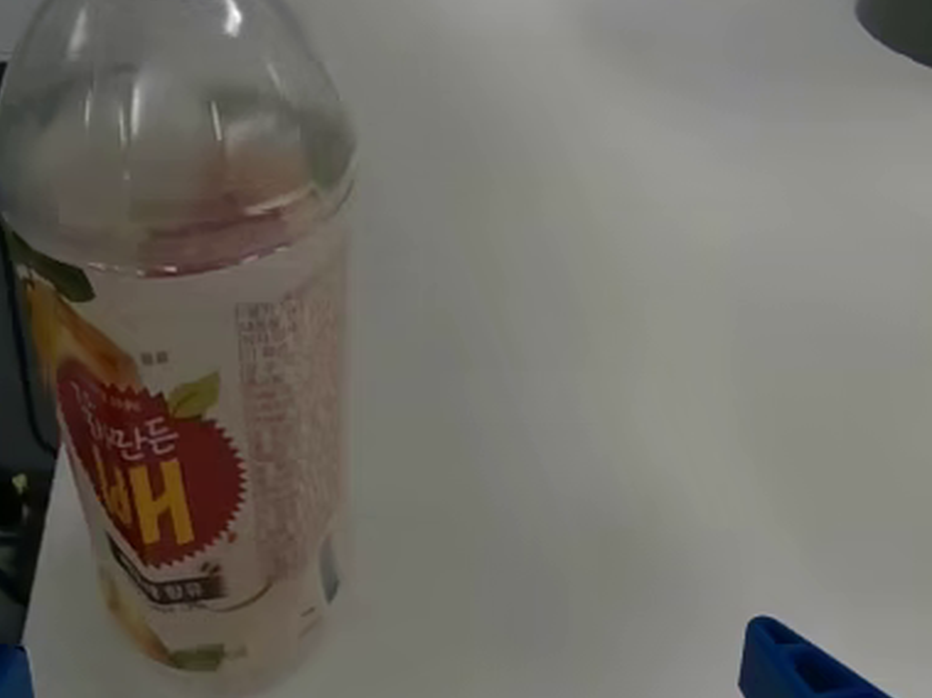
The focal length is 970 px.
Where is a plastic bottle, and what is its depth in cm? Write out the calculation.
Position in the image: (173, 185)
Edges: (1, 206), (343, 217)
Apparent size = sqrt((343 - 1)^2 + (217 - 206)^2) = 342 px
Real size: about 5.9 cm
Distance from the camera = focal length * real size / apparent size = 970 * 5.9 / 342 = 16.7 cm
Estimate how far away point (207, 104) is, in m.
0.15
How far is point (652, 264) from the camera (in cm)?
40.7
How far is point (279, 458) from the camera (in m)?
0.20
